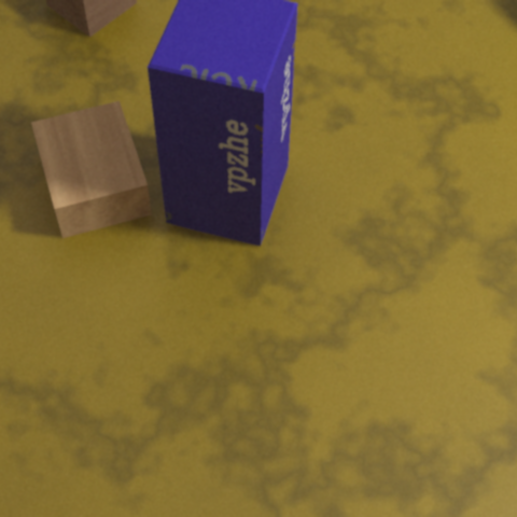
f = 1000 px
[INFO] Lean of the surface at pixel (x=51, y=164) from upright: 90 deg
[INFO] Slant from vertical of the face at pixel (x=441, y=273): 90 deg
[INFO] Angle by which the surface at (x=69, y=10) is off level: 90 deg
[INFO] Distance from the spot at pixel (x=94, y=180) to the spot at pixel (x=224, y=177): 2 in
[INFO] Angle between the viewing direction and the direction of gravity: 32 deg
